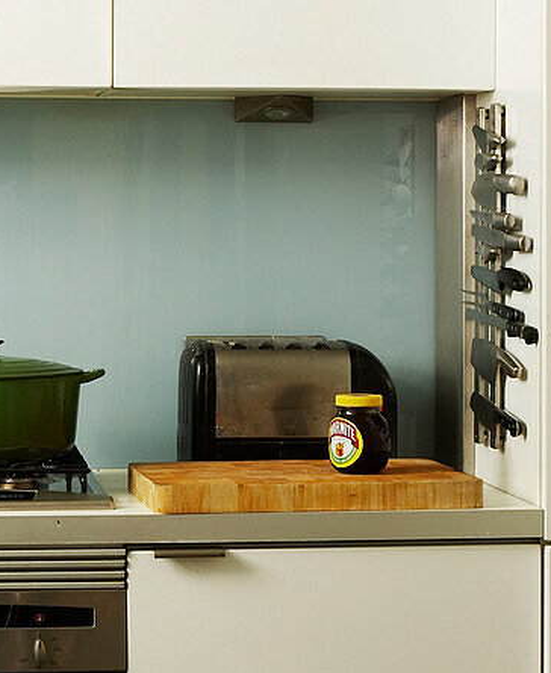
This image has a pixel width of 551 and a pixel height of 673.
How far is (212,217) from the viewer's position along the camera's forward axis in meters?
3.01

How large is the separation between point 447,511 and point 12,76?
955mm

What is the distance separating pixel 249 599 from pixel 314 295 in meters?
0.74

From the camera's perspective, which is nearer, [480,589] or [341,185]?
[480,589]

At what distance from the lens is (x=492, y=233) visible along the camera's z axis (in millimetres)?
2702

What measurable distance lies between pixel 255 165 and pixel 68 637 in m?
0.98

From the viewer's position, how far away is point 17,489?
8.25ft

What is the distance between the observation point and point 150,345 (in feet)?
9.85

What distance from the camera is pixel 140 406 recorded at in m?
3.01

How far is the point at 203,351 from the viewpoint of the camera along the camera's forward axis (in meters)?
2.79

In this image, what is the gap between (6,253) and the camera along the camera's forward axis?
2957mm

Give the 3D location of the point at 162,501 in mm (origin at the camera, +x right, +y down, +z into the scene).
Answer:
(-166, 242, 2458)

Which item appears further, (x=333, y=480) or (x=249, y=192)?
(x=249, y=192)

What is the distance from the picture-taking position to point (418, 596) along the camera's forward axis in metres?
2.50

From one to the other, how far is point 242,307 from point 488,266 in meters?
0.49

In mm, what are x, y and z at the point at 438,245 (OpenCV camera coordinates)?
(296, -166, 3040)

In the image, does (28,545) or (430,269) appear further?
(430,269)

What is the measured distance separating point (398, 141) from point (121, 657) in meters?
1.11

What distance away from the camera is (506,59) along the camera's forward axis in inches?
105

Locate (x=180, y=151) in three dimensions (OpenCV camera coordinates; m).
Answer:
(-0.17, -0.33, 3.00)

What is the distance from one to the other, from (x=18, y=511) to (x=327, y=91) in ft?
2.76
